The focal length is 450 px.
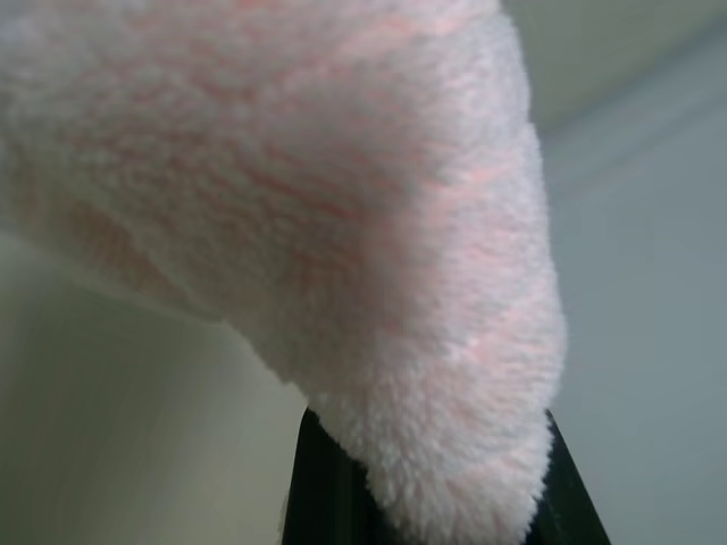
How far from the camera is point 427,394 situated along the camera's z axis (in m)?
0.05

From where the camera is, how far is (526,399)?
2.20 inches

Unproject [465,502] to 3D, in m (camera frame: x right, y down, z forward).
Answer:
(0.012, 0.028, 0.055)

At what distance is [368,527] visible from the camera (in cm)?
5.6

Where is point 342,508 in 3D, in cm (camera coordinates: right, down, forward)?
(-0.3, 2.9, 5.5)

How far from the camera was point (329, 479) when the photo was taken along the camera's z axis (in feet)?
0.19

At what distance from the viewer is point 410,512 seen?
0.06m

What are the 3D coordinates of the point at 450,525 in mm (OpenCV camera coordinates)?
(11, 31, 54)

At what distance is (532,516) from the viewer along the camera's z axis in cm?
5.7

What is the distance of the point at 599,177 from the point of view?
88.2 cm

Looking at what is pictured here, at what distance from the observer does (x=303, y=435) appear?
0.205ft

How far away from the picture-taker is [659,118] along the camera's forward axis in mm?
850
